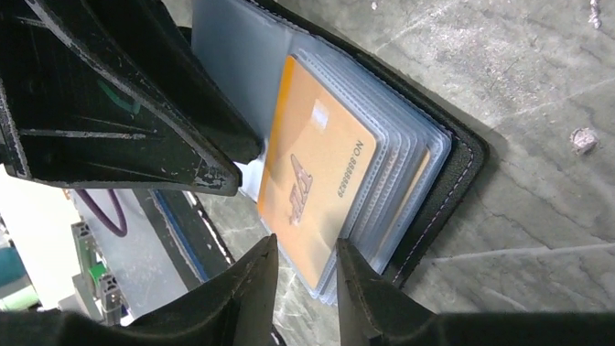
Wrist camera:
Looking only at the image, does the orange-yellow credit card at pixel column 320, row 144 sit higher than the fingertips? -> Yes.
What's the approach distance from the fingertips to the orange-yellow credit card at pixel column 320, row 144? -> About 0.024 m along the axis.
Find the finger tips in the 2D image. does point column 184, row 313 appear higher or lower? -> Point column 184, row 313 is lower in the 2D image.
